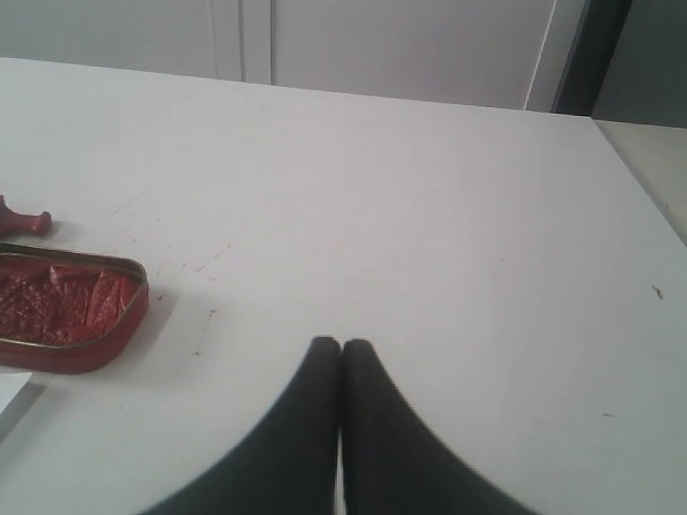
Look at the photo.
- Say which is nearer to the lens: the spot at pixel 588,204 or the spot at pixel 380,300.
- The spot at pixel 380,300
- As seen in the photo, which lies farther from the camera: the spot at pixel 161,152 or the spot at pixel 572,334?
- The spot at pixel 161,152
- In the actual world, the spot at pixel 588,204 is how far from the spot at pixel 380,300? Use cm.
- 24.6 cm
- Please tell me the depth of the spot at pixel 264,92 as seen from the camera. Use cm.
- 67.4 cm
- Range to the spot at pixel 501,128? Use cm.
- 62.6 cm
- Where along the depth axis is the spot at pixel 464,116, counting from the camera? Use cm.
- 65.1 cm
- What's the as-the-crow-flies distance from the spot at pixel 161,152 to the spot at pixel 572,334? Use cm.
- 40.0 cm
